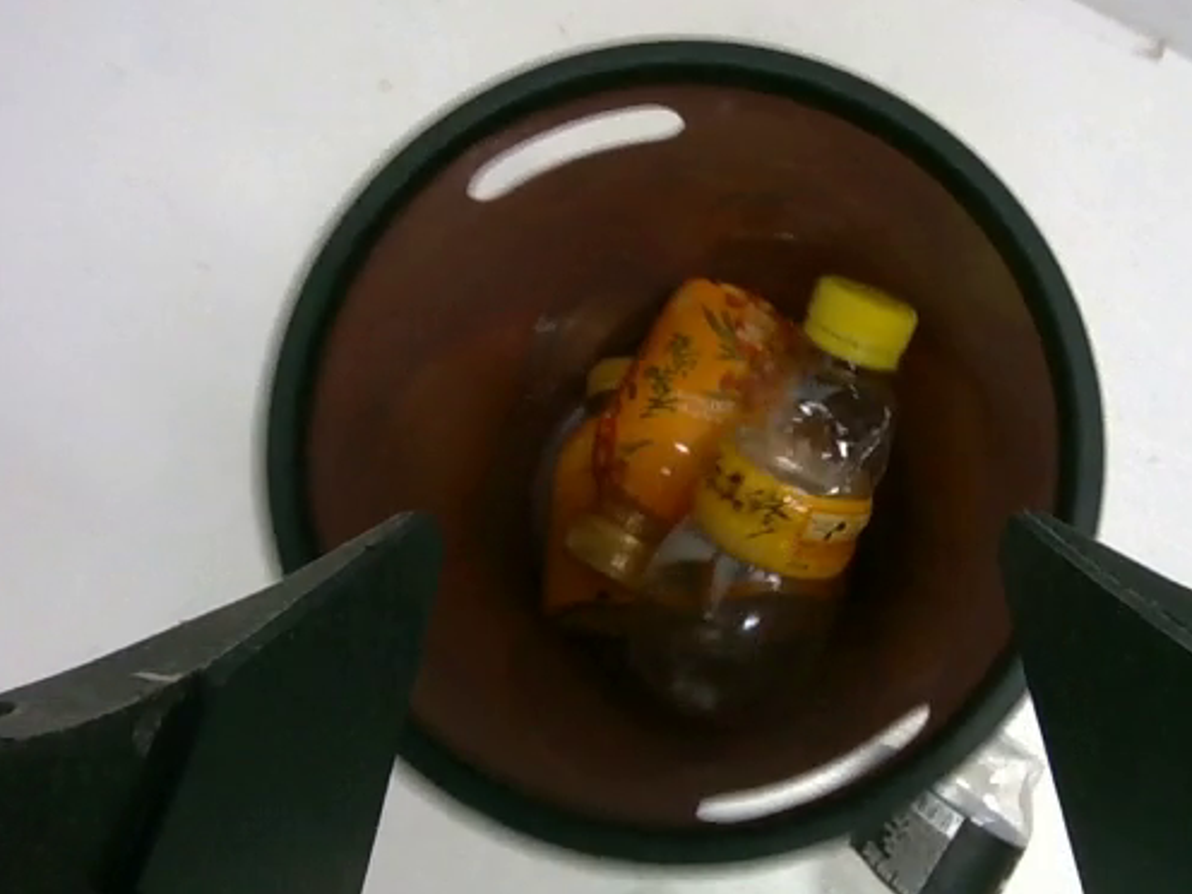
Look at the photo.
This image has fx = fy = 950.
<question>A vertical line starts at the photo's centre and slides sideways. To reach a side edge without ever crossing the yellow-orange cap at pixel (863, 325), which way should it slide, right or left?</question>
<answer>left</answer>
<question>Would a gripper nudging the yellow-orange cap at pixel (863, 325) straight to the image's vertical midline push it right or left?</question>
<answer>left</answer>
